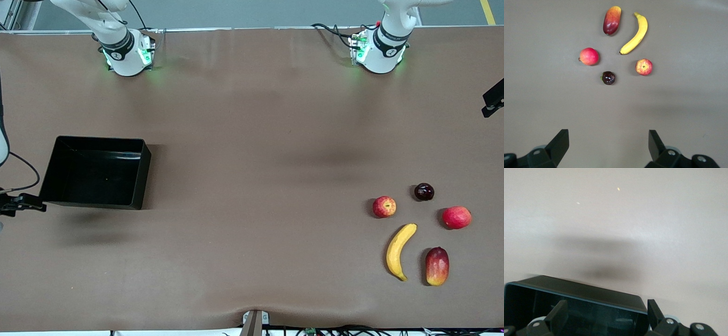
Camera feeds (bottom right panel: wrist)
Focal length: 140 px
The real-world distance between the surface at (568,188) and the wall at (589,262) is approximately 21.2 centimeters.
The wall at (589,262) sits 38.0 centimeters from the camera.
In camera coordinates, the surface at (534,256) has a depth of 39.2 centimeters.
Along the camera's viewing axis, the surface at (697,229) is 34.9 centimeters out.
